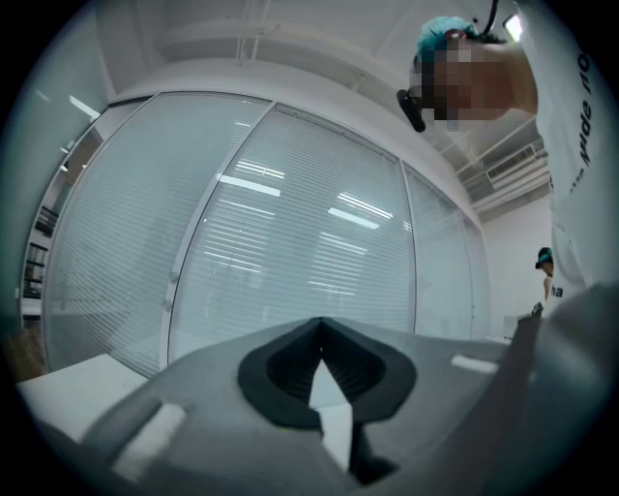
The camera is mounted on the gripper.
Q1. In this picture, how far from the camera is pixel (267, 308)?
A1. 51.2 cm

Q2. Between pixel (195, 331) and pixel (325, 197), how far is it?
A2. 82.2 cm

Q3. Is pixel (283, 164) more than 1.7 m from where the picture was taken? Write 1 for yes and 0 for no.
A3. 0

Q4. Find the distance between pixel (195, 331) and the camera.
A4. 40.0 cm

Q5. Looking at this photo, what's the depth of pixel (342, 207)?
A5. 76.2 cm

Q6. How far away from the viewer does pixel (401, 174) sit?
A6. 113.5 cm

